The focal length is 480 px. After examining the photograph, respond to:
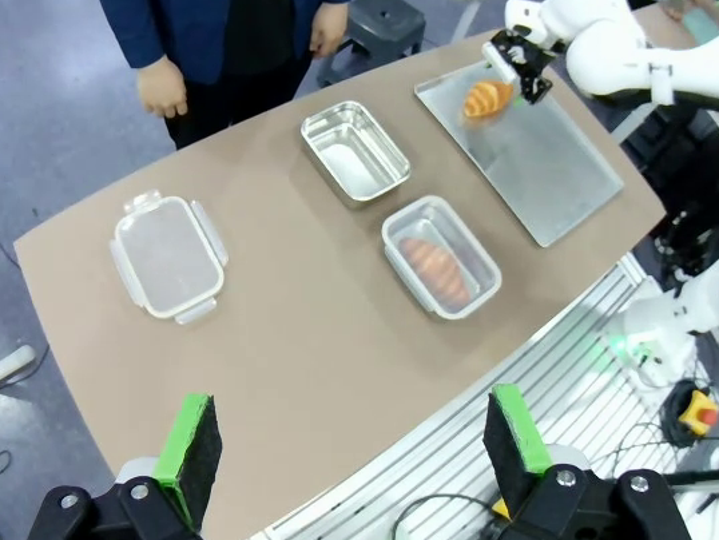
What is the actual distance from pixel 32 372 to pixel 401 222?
141.0 cm

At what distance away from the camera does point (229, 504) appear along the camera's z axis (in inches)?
24.05

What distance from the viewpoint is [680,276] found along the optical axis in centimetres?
196.6

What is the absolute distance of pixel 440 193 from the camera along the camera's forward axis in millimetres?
855

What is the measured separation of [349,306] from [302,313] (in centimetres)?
7.3

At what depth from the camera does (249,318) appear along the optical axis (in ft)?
2.334

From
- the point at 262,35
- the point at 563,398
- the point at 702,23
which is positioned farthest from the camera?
the point at 702,23

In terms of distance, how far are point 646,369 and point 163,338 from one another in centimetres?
94.8

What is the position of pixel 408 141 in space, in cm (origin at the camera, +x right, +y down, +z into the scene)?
(9.2, -24.1, 88.5)

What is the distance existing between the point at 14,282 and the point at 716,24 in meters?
3.358

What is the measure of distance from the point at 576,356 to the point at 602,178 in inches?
15.18

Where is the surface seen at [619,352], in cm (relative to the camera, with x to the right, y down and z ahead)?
(57.4, 18.2, 95.7)

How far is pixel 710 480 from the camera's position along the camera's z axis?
0.521 metres

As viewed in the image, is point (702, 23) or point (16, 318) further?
point (702, 23)

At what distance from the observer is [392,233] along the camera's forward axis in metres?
0.786

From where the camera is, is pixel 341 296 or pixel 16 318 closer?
pixel 341 296

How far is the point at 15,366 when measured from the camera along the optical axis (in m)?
1.333

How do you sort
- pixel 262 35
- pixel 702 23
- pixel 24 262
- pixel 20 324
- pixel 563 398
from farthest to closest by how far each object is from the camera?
pixel 702 23 > pixel 20 324 > pixel 563 398 > pixel 262 35 > pixel 24 262

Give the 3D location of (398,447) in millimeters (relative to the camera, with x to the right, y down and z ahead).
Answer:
(70, 313, 817)

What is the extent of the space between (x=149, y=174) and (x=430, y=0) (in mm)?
2221

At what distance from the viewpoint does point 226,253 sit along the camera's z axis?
0.738m

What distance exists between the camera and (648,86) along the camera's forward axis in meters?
0.581

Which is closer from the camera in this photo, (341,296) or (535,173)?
(341,296)
